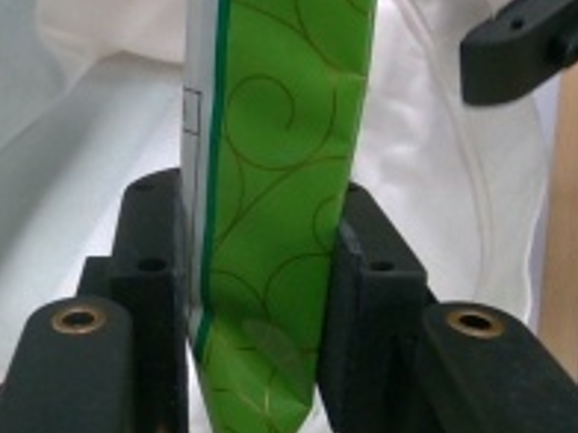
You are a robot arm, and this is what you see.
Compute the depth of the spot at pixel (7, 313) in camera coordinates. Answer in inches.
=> Approximately 8.7 in
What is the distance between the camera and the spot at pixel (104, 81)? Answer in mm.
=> Approximately 295 mm
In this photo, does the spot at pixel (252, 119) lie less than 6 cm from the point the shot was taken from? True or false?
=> False
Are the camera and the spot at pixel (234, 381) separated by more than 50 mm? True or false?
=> True
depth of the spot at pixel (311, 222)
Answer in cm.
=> Approximately 9.0 cm
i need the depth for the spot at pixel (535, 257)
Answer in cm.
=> Approximately 33.3 cm
